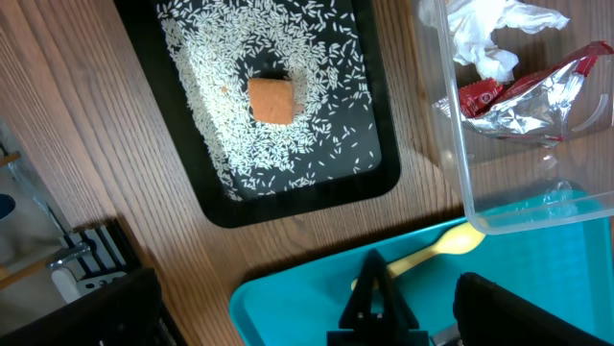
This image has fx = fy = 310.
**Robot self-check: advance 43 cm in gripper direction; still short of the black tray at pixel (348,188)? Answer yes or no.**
no

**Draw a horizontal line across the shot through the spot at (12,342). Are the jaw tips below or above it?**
above

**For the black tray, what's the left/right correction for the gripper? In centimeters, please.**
right by 4.0 cm

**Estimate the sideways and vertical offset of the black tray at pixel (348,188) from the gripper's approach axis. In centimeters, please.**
right by 4.0 cm, down by 7.6 cm

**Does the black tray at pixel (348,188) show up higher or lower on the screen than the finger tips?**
higher

